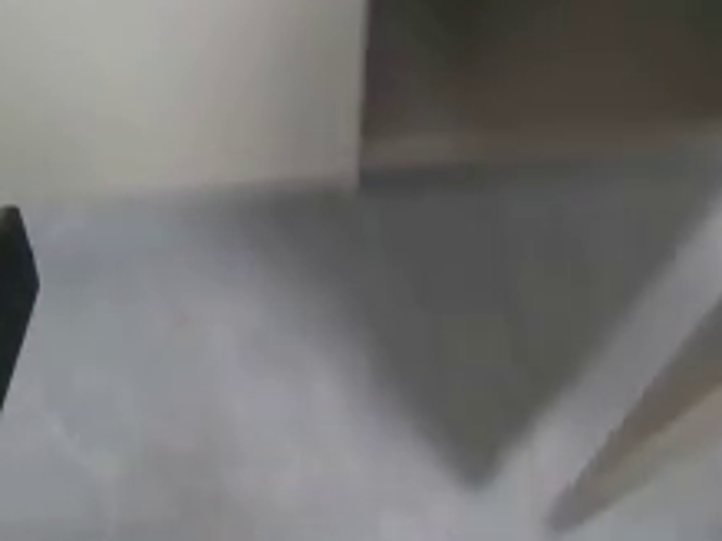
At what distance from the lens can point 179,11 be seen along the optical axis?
0.558m

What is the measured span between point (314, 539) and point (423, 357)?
167 mm

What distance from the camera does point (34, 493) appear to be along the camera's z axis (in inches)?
32.42

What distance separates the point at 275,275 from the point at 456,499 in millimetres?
231

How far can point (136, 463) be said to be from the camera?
0.833m

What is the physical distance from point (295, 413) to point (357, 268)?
0.130 meters

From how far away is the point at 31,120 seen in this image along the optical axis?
645 millimetres

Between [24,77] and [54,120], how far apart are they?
4.9 centimetres

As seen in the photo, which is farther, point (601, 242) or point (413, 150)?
point (601, 242)

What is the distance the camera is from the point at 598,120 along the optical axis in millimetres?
775

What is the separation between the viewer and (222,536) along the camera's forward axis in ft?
2.675

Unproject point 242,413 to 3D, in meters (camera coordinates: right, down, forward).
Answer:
(-0.094, 0.113, 0.849)

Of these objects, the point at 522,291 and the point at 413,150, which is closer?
the point at 413,150

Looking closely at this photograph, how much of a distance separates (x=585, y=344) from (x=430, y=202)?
0.569 feet

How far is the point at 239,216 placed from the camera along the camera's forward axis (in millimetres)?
900

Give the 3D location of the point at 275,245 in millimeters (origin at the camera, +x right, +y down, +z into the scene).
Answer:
(-71, -20, 891)

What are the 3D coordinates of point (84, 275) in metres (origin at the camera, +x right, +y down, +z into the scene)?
(-0.227, 0.004, 0.878)

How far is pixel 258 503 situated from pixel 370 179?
0.283 meters

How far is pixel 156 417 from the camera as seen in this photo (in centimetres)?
84.6

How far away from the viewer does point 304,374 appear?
860 millimetres
